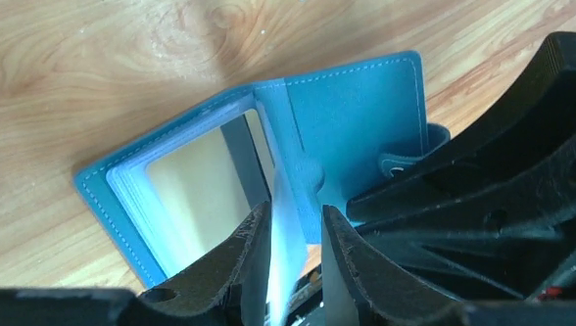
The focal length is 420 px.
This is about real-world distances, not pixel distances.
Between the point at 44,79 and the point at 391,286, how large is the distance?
0.137 m

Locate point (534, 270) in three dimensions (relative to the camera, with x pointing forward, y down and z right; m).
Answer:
(0.147, 0.038, 0.088)

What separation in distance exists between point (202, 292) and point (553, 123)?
0.135m

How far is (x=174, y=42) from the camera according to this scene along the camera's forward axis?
17.1 cm

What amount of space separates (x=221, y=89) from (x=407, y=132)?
0.280ft

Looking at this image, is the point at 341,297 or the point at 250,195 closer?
the point at 341,297

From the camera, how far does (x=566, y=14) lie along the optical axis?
33.9 cm

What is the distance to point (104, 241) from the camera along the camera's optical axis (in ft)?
0.606

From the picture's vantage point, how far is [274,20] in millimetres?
192

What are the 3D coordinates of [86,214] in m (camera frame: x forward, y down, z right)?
(0.176, 0.021, -0.083)

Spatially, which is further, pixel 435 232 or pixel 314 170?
pixel 314 170

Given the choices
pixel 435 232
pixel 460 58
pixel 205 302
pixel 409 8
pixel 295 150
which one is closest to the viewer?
pixel 205 302

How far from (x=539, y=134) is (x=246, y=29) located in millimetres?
125

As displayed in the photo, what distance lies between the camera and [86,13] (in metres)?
0.149

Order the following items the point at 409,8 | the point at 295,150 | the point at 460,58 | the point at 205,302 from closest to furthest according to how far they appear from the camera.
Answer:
the point at 205,302, the point at 295,150, the point at 409,8, the point at 460,58

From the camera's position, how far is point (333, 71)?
18.1 centimetres

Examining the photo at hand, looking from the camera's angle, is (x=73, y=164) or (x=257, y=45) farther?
(x=257, y=45)

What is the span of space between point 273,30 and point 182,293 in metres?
0.146

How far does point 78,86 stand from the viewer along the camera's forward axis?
15.7cm

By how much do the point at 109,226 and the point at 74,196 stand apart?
0.018 metres

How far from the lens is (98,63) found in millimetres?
158

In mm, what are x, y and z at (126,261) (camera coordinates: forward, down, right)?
(194, 45, -73)

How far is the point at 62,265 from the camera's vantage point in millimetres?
178
